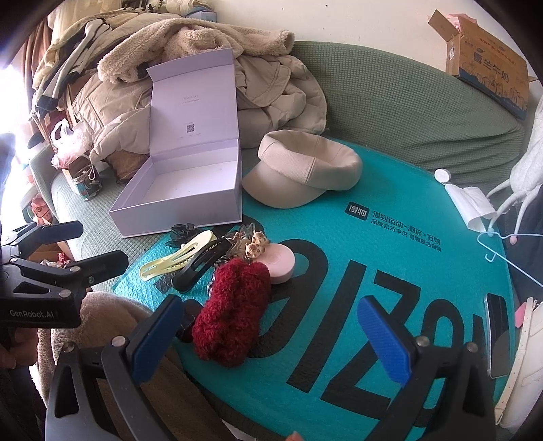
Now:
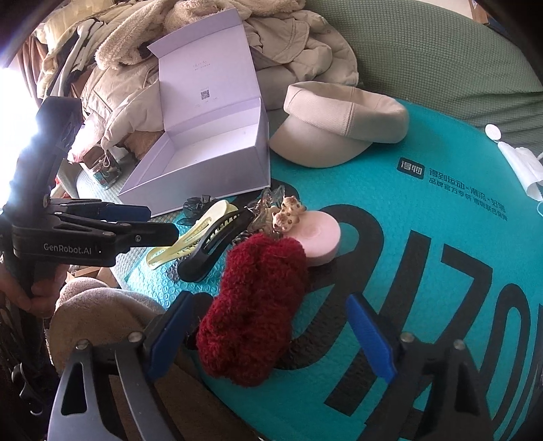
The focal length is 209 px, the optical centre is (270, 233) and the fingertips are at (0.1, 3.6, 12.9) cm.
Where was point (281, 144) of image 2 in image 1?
[252, 186]
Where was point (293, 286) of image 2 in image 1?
[262, 294]
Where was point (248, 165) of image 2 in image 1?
[226, 203]
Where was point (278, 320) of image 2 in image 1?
[252, 315]
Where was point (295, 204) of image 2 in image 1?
[262, 238]
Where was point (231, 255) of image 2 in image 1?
[220, 271]
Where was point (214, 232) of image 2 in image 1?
[201, 255]
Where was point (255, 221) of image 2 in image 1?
[232, 249]
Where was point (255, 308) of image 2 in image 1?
[237, 307]
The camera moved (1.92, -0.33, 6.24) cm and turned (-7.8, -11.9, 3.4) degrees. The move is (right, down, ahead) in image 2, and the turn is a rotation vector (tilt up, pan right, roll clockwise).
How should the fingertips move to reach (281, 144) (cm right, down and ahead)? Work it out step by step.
Match in image 1: (252, 186)
Lens distortion: too large to triangulate
Estimated depth ≈ 27.0 cm
Right of the camera ≈ 1.5 cm
Down from the camera ≈ -12.4 cm
Offset = (right, down, depth) − fingertips = (1.5, -12.4, 27.0) − (0.1, 3.6, 12.9) = (1.4, -16.0, 14.1) cm
Between the fingers? no
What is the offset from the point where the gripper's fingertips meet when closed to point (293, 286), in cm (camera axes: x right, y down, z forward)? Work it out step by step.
Match in image 1: (262, 294)
Lens distortion: small
Without the rotation = (262, 294) rotated by (7.8, 11.9, -3.4) degrees = (308, 264)
Parallax in y = 264 − 286 = -22 px
Pixels from centre = 264 − 233 = 31 px
Depth = (focal length × move down − pixels from centre × move ahead) / parallax = (209 × (-0.33) − 31 × 6.24) / (-22) = (-68.97 − 193.44) / (-22) = -262.41 / (-22) = 11.9 cm
Right of the camera = (x − centre x) × depth / focal length = (293 − 270) × 11.9 / 209 = 1.3 cm
Down from the camera = (y − centre y) × depth / focal length = (286 − 233) × 11.9 / 209 = 3.0 cm
Offset = (right, down, depth) − fingertips = (1.3, 3.0, 11.9) − (0.1, 3.6, 12.9) = (1.2, -0.6, -1.0) cm
Between the fingers? yes
